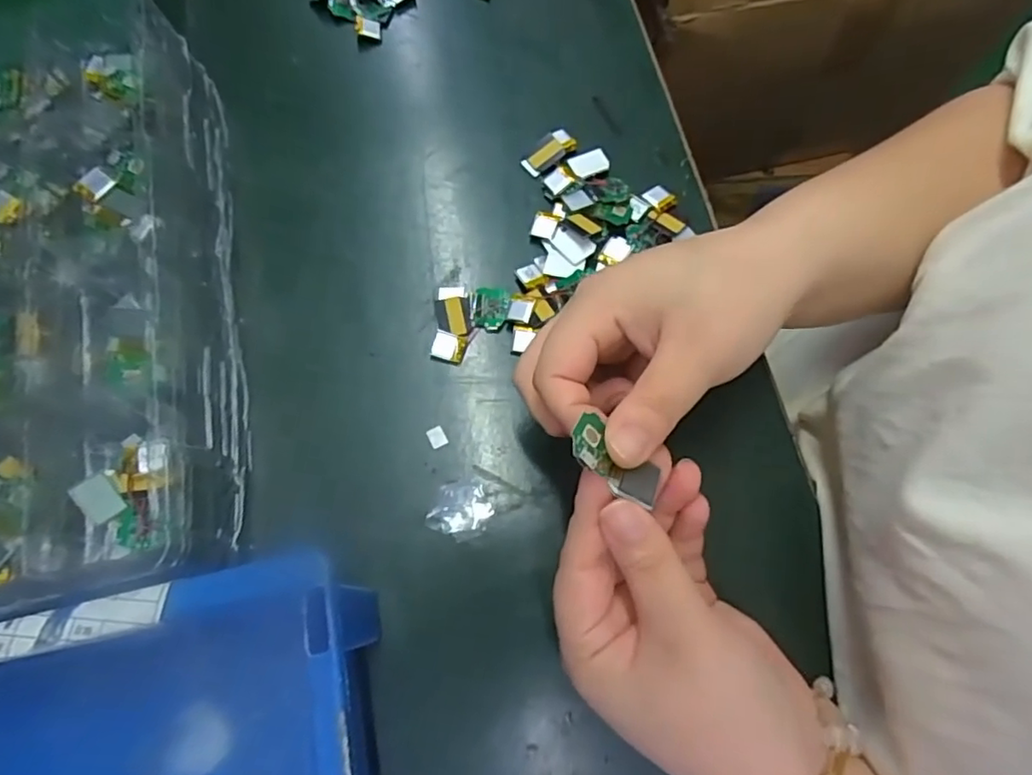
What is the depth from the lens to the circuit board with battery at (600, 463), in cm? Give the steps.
Opposite edges: (574, 426), (655, 498)
True size across the view ≈ 3.9 cm
Size in the image = √((655 - 574)² + (498 - 426)²) = 108 px
Focal length ≈ 600 px
Distance = focal length · true size / size in the image = 600 · 3.9 / 108 = 21.7 cm
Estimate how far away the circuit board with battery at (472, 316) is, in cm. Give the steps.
Opposite edges: (433, 303), (511, 302)
True size across the view ≈ 4.2 cm
Size in the image = √((511 - 433)² + (303 - 302)²) = 78 px
Distance = focal length · true size / size in the image = 600 · 4.2 / 78 = 32.3 cm
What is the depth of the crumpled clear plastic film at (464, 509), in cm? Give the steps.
Opposite edges: (426, 514), (494, 514)
True size across the view ≈ 3.4 cm
Size in the image = 494 - 426 = 68 px
Distance = focal length · true size / size in the image = 600 · 3.4 / 68 = 30.0 cm
